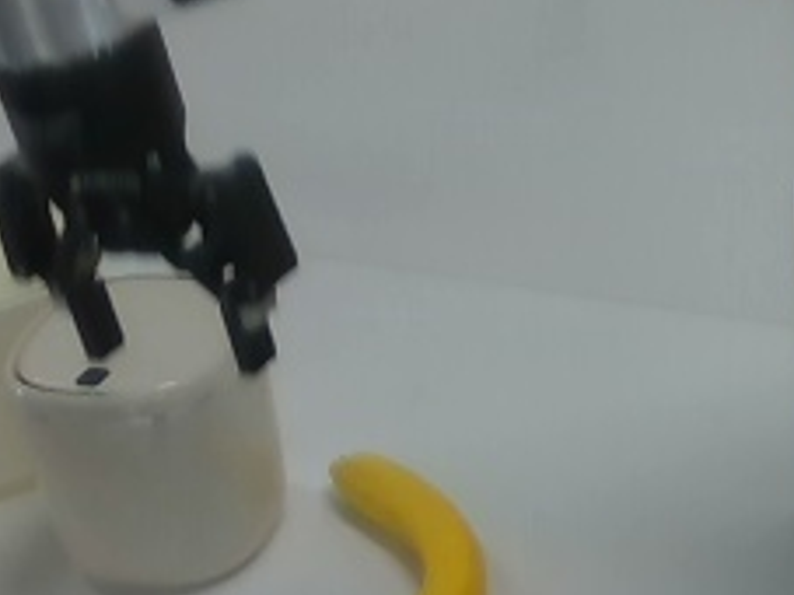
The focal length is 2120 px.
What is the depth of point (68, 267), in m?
0.969
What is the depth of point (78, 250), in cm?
96.0
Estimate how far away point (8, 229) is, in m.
0.982
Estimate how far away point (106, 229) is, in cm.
95.1
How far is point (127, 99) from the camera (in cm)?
89.6
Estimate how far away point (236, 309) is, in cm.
94.5
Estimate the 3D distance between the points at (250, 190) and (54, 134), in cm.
8.6
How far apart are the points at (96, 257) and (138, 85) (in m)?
0.122
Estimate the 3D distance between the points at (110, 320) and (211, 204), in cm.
12.9
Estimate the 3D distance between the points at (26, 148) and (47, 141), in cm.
1.5
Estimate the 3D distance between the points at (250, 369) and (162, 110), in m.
0.124
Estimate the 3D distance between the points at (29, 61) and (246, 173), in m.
0.101
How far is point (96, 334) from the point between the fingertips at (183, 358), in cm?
4.6
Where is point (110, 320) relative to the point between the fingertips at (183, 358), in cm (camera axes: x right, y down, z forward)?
-3.8, -1.9, 2.0
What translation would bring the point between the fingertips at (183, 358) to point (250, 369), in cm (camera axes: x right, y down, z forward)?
3.5, 0.5, -3.6
